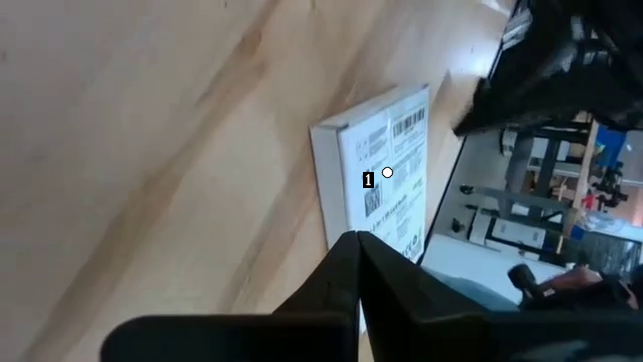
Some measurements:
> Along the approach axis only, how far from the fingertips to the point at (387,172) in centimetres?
5.6
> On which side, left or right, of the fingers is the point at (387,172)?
right
